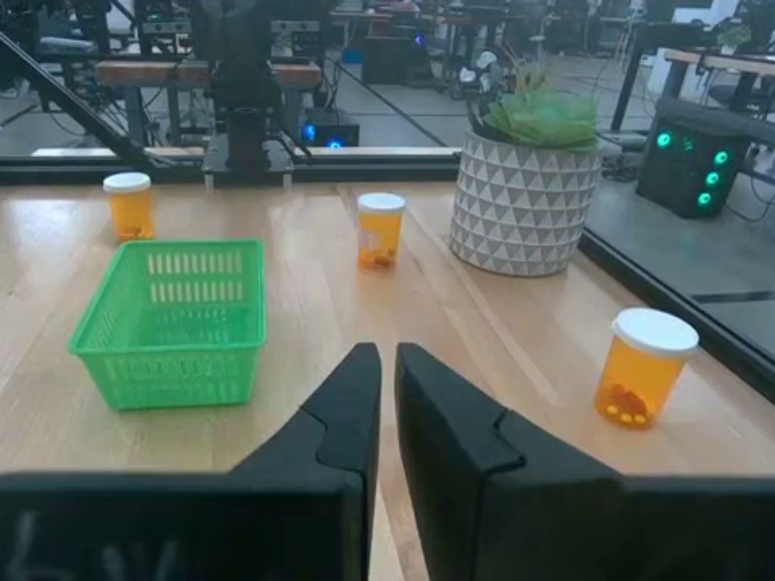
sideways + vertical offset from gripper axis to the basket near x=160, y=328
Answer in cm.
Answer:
left: 14.8 centimetres and down: 12.0 centimetres
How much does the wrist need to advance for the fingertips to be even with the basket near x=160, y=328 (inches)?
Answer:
11.1 inches
